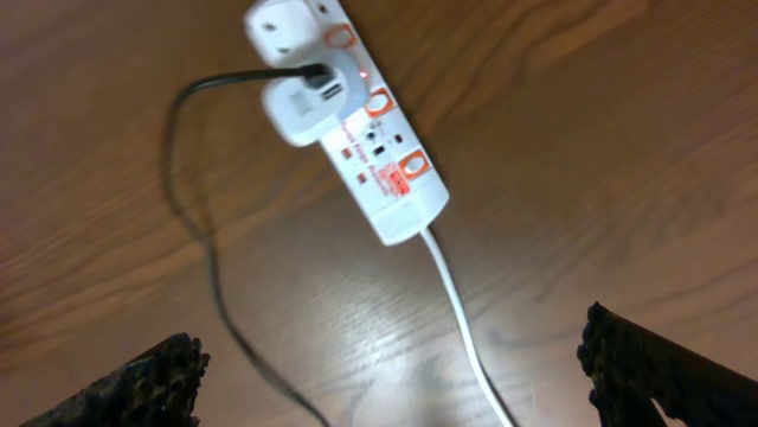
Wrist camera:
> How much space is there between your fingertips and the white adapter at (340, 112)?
19.2 centimeters.
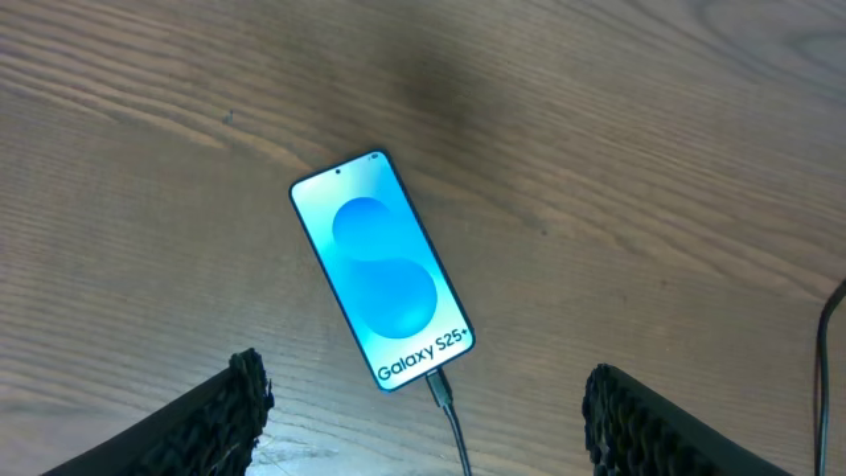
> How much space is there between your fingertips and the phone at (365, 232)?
21.4 centimeters.
